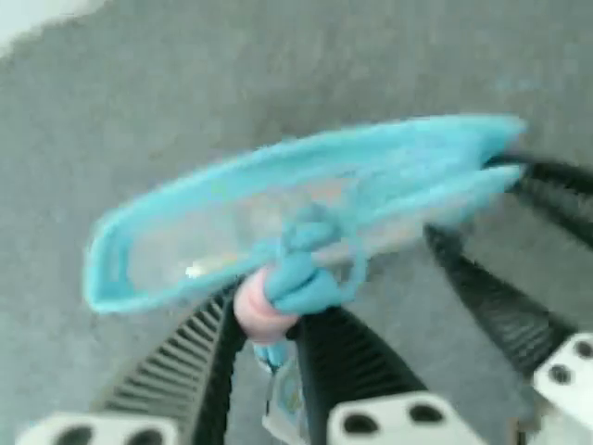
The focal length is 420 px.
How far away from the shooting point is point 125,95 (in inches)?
11.06

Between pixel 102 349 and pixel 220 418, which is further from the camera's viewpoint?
pixel 102 349

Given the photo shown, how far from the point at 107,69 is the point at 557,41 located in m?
0.303

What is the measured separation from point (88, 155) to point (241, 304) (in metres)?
0.223

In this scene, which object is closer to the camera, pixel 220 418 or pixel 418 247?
pixel 220 418

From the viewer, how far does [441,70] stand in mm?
284

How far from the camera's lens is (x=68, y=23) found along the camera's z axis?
0.916 ft

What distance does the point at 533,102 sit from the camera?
0.935ft

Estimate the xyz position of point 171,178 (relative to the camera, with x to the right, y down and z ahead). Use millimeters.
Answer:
(-78, -28, 281)

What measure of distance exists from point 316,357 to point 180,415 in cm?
3.0

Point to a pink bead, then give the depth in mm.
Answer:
[251, 311], 105 mm

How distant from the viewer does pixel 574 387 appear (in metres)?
0.111

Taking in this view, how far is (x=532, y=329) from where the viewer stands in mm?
124

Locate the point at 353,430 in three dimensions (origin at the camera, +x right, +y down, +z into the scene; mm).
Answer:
(11, 35, 70)

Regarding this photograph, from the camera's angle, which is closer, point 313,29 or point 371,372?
point 371,372

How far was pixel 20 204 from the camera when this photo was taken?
0.928 ft

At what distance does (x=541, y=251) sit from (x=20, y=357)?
357 mm

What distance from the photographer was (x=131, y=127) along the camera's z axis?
281 mm
